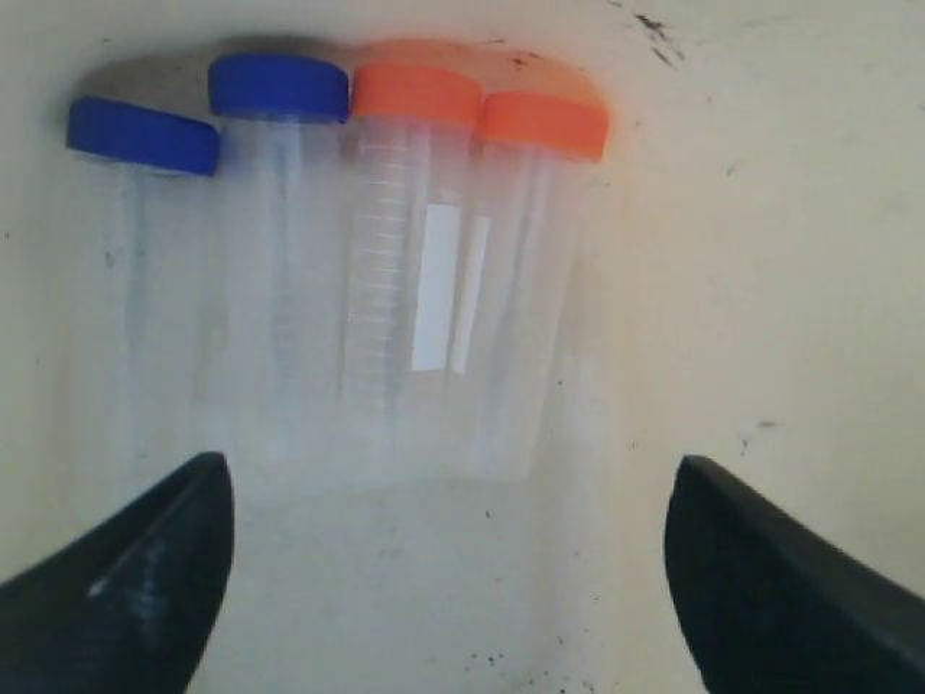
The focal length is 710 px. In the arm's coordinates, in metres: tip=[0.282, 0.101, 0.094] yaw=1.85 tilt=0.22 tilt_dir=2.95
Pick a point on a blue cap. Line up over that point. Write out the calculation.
Blue cap: at (107, 129)
Spot straight below the gripper: (421, 373)
Gap right in the picture ≈ -0.076 m
Gap up in the picture ≈ 0.066 m
Picture right, in the arm's axes = (cos(yaw), sin(yaw)) = (cos(1.85), sin(1.85)) = (-0.276, 0.961)
Picture up, in the arm's axes = (-sin(yaw), cos(yaw)) = (-0.961, -0.276)
Move = gap right * picture right + gap up * picture up = -0.076 * (-0.276, 0.961) + 0.066 * (-0.961, -0.276) = (-0.042, -0.091) m
Target = tip + move = (0.282, 0.101) + (-0.042, -0.091) = (0.240, 0.010) m
Distance to move = sqrt((-0.042)^2 + (-0.091)^2) = 0.100 m
Lined up before moving (within 0.02 m)? 0.100 >= 0.02, so no
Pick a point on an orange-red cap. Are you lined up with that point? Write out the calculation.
Orange-red cap: at (567, 126)
Spot straight below the gripper: (421, 373)
Gap right in the picture ≈ 0.036 m
Gap up in the picture ≈ 0.072 m
Picture right, in the arm's axes = (cos(yaw), sin(yaw)) = (cos(1.85), sin(1.85)) = (-0.276, 0.961)
Picture up, in the arm's axes = (-sin(yaw), cos(yaw)) = (-0.961, -0.276)
Move = gap right * picture right + gap up * picture up = 0.036 * (-0.276, 0.961) + 0.072 * (-0.961, -0.276) = (-0.079, 0.015) m
Target = tip + move = (0.282, 0.101) + (-0.079, 0.015) = (0.203, 0.116) m
Distance to move = sqrt((-0.079)^2 + 0.015^2) = 0.080 m
Lined up (within 0.02 m)? 0.080 >= 0.02, so no
